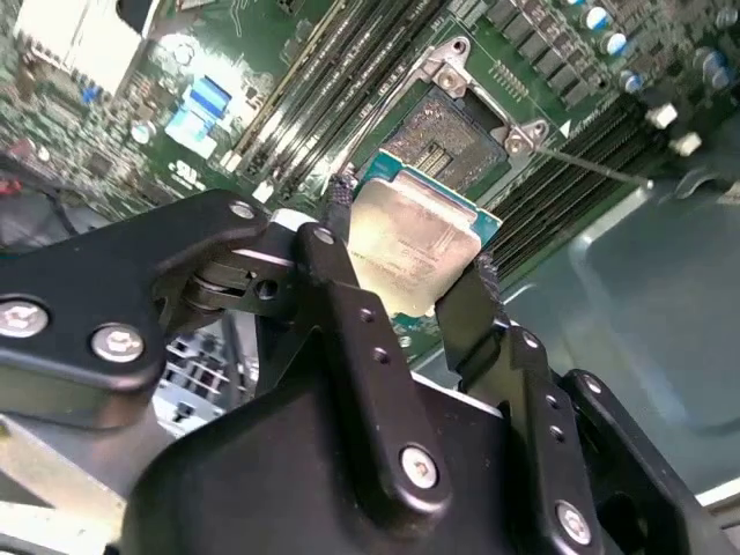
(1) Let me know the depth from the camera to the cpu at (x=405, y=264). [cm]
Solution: 15 cm
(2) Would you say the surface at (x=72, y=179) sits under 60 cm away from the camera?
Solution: yes
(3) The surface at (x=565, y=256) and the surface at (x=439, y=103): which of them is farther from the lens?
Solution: the surface at (x=565, y=256)
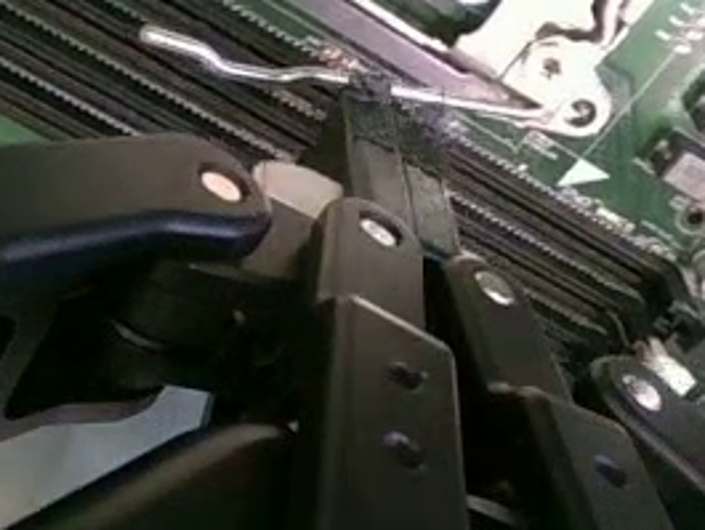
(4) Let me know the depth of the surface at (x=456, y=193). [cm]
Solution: 19 cm
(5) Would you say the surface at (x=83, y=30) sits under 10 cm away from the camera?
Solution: no
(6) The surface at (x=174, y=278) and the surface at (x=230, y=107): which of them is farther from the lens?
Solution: the surface at (x=230, y=107)
